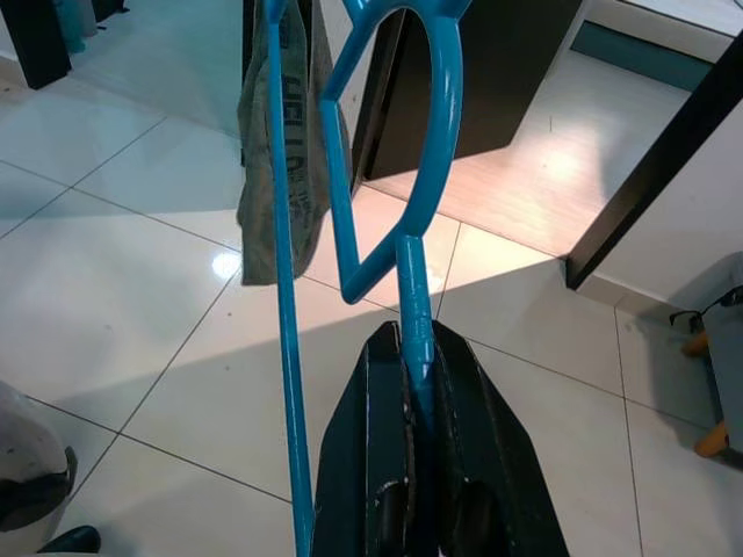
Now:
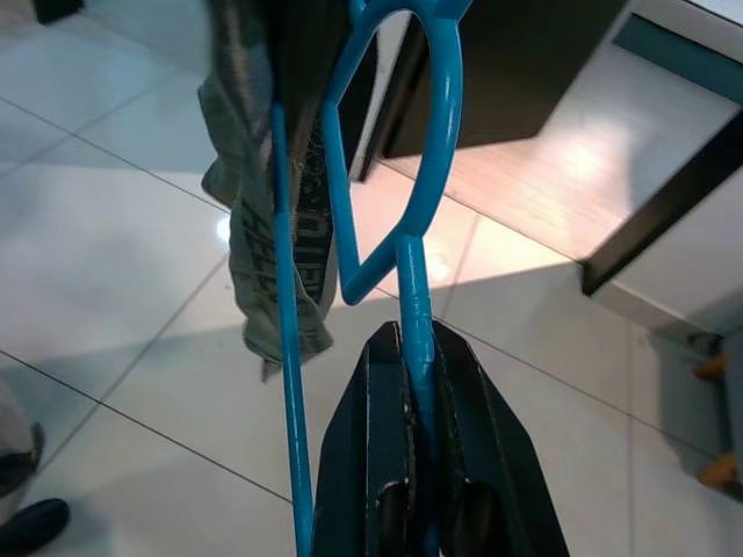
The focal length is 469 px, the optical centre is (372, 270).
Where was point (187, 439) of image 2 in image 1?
[204, 460]
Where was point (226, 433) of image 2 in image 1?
[241, 451]
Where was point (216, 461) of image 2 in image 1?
[233, 478]
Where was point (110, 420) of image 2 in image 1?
[130, 448]
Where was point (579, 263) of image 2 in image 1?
[562, 260]
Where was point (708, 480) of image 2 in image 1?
[705, 451]
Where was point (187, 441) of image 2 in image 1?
[204, 462]
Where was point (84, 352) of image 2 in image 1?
[99, 387]
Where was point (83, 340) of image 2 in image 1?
[97, 377]
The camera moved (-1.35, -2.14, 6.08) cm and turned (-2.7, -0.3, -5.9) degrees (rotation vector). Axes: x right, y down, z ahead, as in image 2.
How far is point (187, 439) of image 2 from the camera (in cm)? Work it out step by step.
Match in image 1: (204, 460)
Lens distortion: small
Corrected for the turn = (204, 460) rotated by (2.7, 0.3, 5.9) degrees = (192, 417)
Parallax in y = 417 − 439 = -22 px
Pixels from centre = 417 − 270 = 147 px
Depth = (focal length × move down − pixels from centre × move ahead) ÷ parallax = (469 × (-2.14) − 147 × 6.08) ÷ (-22) = (-1003.66 − 893.76) ÷ (-22) = -1897.42 ÷ (-22) = 86.2 cm
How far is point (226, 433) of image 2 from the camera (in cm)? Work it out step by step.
Match in image 1: (241, 451)
Lens distortion: small
Corrected for the turn = (241, 451) rotated by (2.7, 0.3, 5.9) degrees = (229, 412)
Parallax in y = 412 − 433 = -21 px
Pixels from centre = 412 − 270 = 142 px
Depth = (focal length × move down − pixels from centre × move ahead) ÷ parallax = (469 × (-2.14) − 142 × 6.08) ÷ (-21) = (-1003.66 − 863.36) ÷ (-21) = -1867.02 ÷ (-21) = 88.9 cm
